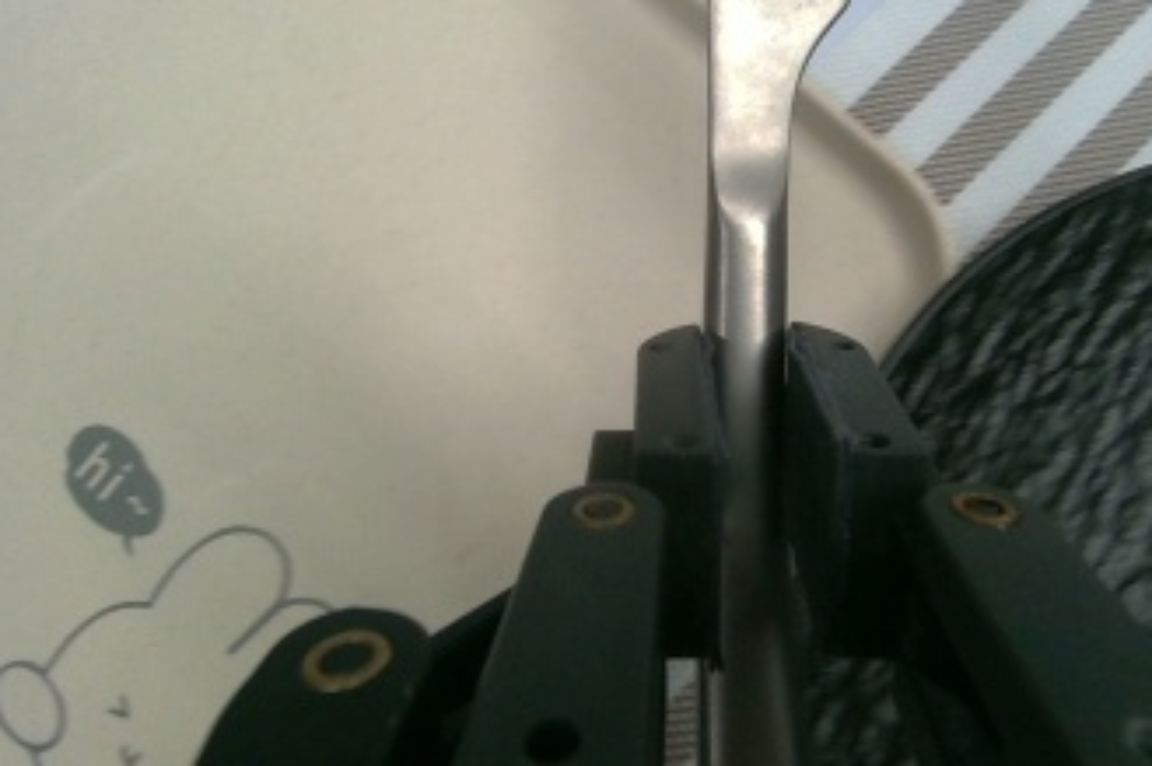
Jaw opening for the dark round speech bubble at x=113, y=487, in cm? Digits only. 2
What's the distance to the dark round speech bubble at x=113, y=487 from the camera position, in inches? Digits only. 7
